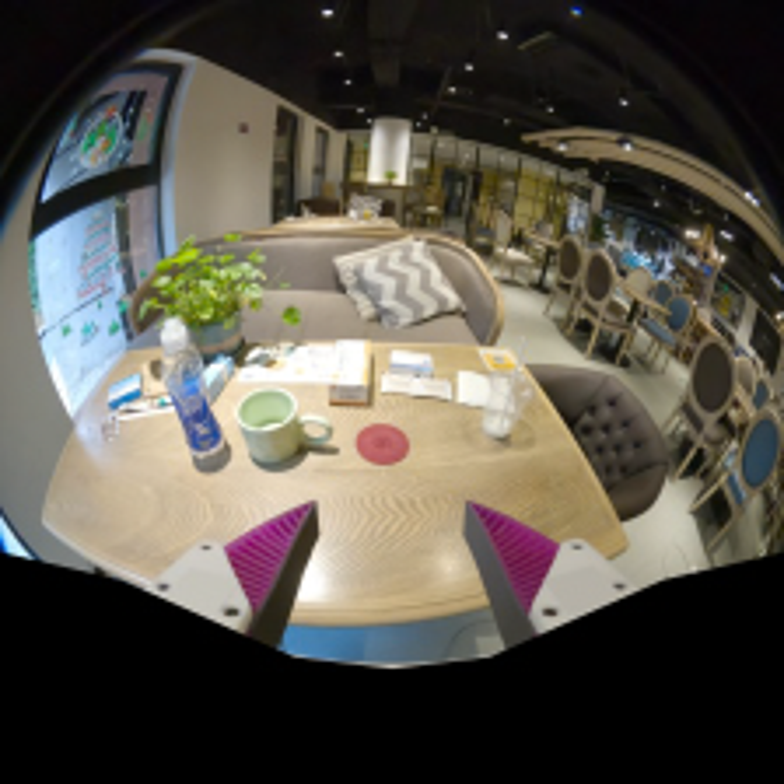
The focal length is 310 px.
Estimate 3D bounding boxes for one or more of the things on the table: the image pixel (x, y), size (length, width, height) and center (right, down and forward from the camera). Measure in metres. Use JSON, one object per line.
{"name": "light green mug", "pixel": [271, 421], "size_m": [0.149, 0.107, 0.080], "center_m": [-0.180, 0.053, 0.477]}

